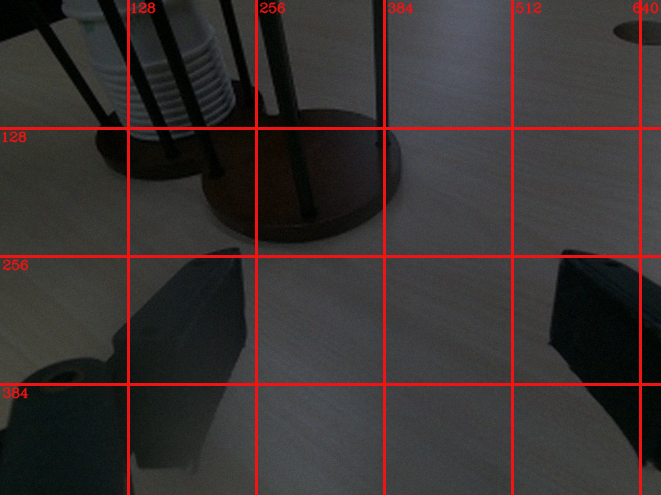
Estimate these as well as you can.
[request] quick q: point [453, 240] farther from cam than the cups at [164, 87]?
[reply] no
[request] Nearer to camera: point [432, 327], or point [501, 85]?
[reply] point [432, 327]
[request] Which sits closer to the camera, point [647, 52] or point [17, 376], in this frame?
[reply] point [17, 376]
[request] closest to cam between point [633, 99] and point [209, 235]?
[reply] point [209, 235]
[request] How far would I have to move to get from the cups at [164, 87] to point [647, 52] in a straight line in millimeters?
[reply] approximately 327 millimetres
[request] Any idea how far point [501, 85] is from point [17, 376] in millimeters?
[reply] approximately 310 millimetres
